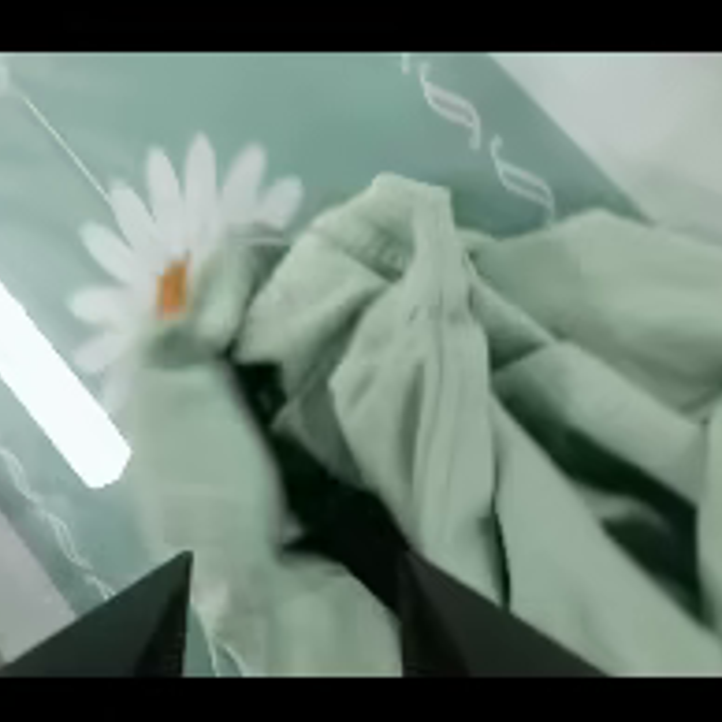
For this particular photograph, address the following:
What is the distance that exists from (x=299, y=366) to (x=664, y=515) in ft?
0.429

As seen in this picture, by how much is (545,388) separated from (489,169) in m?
0.077

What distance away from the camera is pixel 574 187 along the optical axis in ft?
0.945

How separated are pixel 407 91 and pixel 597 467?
14.4 cm

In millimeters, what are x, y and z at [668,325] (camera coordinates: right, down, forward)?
(95, -11, 276)

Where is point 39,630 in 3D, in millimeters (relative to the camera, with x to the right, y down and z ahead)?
(-149, 125, 378)

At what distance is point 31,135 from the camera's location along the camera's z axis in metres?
0.366

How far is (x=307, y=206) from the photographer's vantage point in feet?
1.053

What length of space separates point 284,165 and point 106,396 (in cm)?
12.4

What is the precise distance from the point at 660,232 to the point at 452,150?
74mm

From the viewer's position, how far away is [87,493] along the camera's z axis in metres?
0.364

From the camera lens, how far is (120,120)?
350 millimetres

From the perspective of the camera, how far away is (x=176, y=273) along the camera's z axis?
13.48 inches

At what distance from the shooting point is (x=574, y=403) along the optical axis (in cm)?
27.9

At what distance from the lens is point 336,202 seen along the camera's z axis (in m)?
0.315

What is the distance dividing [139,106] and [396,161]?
114mm

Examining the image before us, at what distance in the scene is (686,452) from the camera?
0.267 metres

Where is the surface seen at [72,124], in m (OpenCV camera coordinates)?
(-0.122, -0.100, 0.358)
